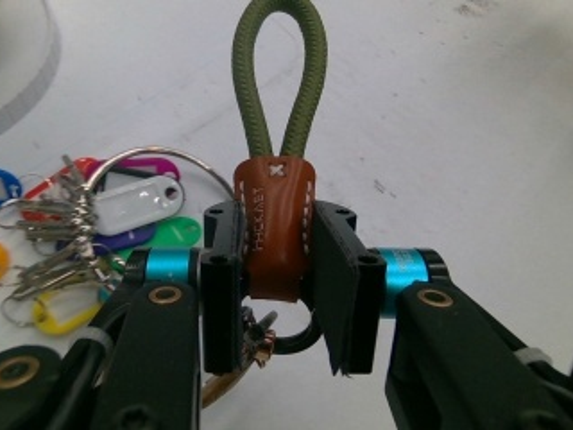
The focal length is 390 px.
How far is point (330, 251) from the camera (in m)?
0.085
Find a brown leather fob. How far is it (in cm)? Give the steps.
Pixel: (273, 180)
Edges: (274, 156), (274, 298)
Span in pixels = 298 − 156 = 142 px
Physical span ≈ 3.5 cm
Depth = focal length × physical span / span in pixels = 390 × 3.5 / 142 = 9.6 cm
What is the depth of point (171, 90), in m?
0.245
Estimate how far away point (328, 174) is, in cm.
23.7
